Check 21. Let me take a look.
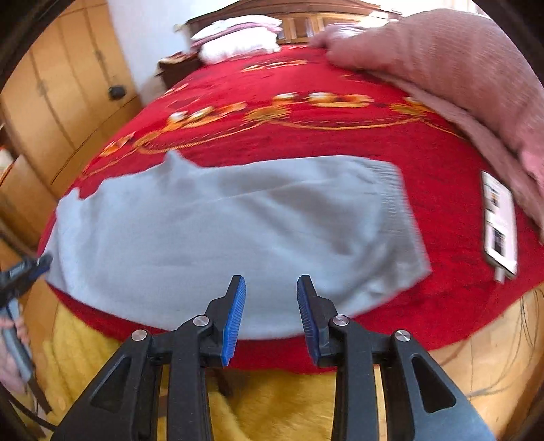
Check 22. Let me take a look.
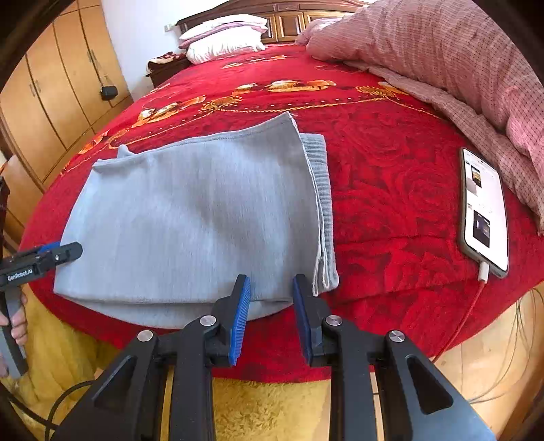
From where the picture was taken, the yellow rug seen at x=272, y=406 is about 94 millimetres away.
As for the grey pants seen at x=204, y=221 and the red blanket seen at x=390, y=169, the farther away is the red blanket.
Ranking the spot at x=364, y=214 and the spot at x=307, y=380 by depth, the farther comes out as the spot at x=364, y=214.
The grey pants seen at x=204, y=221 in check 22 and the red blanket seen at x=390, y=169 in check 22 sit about 168 millimetres from each other.
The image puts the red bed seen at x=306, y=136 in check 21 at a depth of 277 millimetres.
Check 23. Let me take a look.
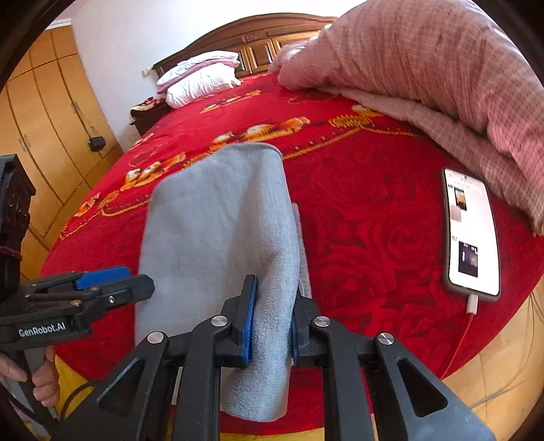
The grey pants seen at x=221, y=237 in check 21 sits 191 millimetres from the camera.
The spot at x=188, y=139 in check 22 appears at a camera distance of 187 millimetres.
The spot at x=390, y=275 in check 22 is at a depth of 117 millimetres.
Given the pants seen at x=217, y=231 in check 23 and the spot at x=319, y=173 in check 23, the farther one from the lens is the spot at x=319, y=173 in check 23.
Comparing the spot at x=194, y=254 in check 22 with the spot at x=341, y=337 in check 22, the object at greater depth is the spot at x=194, y=254 in check 22.
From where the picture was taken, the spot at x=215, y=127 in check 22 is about 254 millimetres away.
